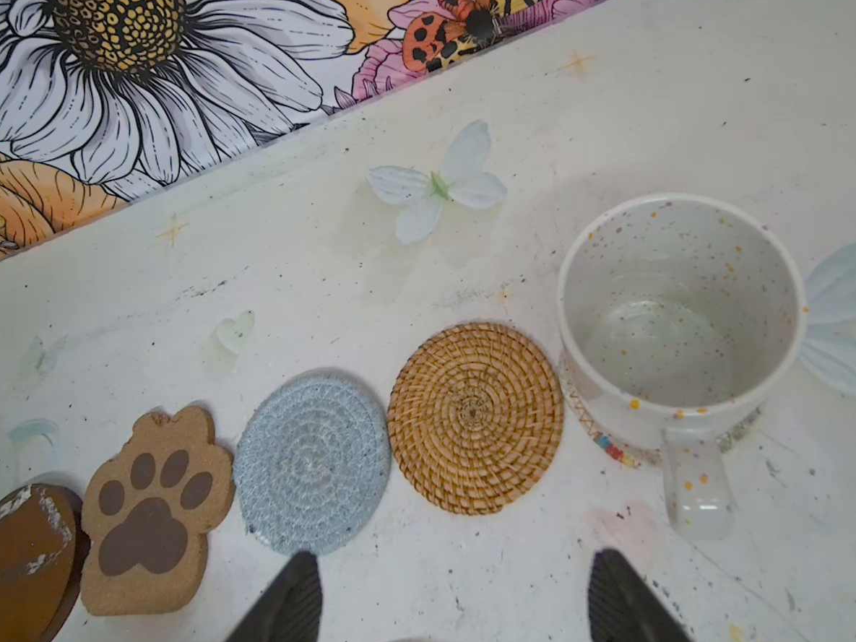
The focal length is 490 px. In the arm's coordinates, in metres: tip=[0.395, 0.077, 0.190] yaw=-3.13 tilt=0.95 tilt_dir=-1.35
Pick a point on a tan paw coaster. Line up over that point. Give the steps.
Tan paw coaster: at (161, 492)
Going straight down, the gripper lands at: (556, 560)
Error right in the image ≈ -0.257 m
Error up in the image ≈ 0.034 m
Image right, in the arm's axes = (cos(yaw), sin(yaw)) = (cos(-3.13), sin(-3.13)) = (-1.000, -0.012)
Image up, in the arm's axes = (-sin(yaw), cos(yaw)) = (0.012, -1.000)
Move = error right × image right + error up × image up = -0.257 × (-1.000, -0.012) + 0.034 × (0.012, -1.000) = (0.257, -0.031) m
Goal = tip + move = (0.395, 0.077) + (0.257, -0.031) = (0.652, 0.046) m
Length of the move = √(0.257² + (-0.031)²) = 0.259 m
Lined up already (within 0.02 m)? 0.259 ≥ 0.02, so no
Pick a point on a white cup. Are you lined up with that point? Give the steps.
White cup: at (681, 287)
Going straight down, the gripper lands at: (556, 560)
Error right in the image ≈ 0.079 m
Error up in the image ≈ 0.121 m
Image right, in the arm's axes = (cos(yaw), sin(yaw)) = (cos(-3.13), sin(-3.13)) = (-1.000, -0.012)
Image up, in the arm's axes = (-sin(yaw), cos(yaw)) = (0.012, -1.000)
Move = error right × image right + error up × image up = 0.079 × (-1.000, -0.012) + 0.121 × (0.012, -1.000) = (-0.078, -0.122) m
Goal = tip + move = (0.395, 0.077) + (-0.078, -0.122) = (0.317, -0.045) m
Length of the move = √((-0.078)² + (-0.122)²) = 0.145 m
Lined up (within 0.02 m)? 0.145 ≥ 0.02, so no
